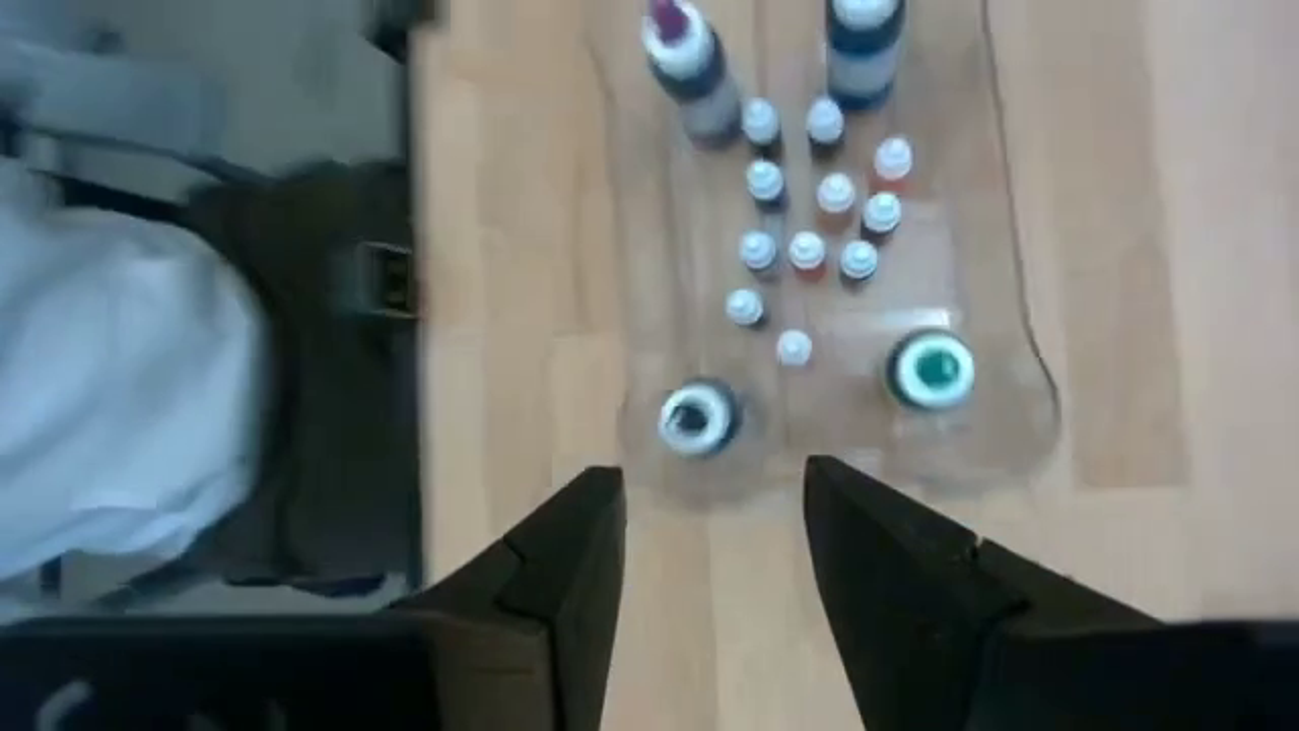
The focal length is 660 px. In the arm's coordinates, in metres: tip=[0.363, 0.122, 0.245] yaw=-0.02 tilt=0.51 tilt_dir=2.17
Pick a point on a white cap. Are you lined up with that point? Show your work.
White cap: pixel (792, 344)
Where the gripper would land: (819, 427)
Error right in the image ≈ -0.013 m
Error up in the image ≈ 0.044 m
Image right, in the arm's axes = (cos(yaw), sin(yaw)) = (cos(-0.02), sin(-0.02)) = (1.000, -0.020)
Image up, in the arm's axes = (-sin(yaw), cos(yaw)) = (0.020, 1.000)
Move = error right × image right + error up × image up = -0.013 × (1.000, -0.020) + 0.044 × (0.020, 1.000) = (-0.012, 0.044) m
New position = tip + move = (0.363, 0.122) + (-0.012, 0.044) = (0.351, 0.166) m
Length of the move = √((-0.012)² + 0.044²) = 0.046 m
Lined up (within 0.02 m)? 0.046 ≥ 0.02, so no
